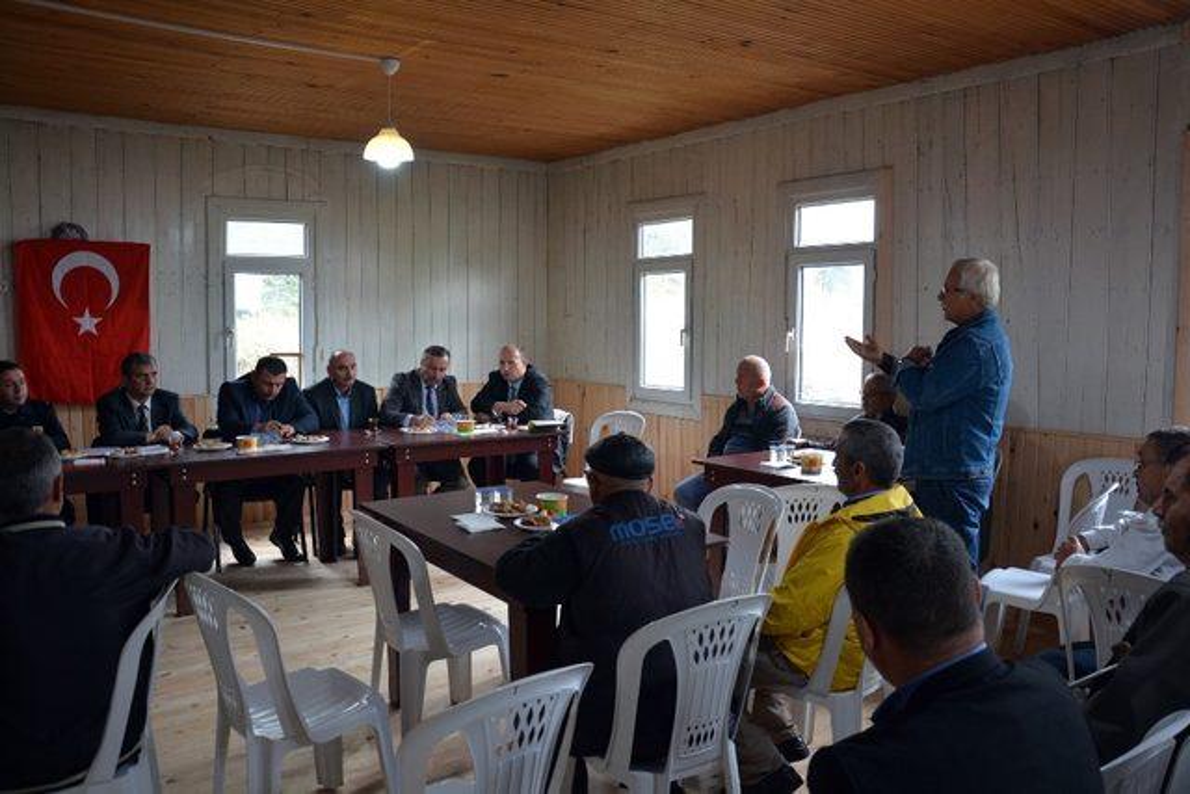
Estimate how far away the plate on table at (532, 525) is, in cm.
322.9
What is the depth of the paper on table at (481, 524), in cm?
327.9
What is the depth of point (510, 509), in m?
3.428
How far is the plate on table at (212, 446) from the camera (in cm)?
501.6
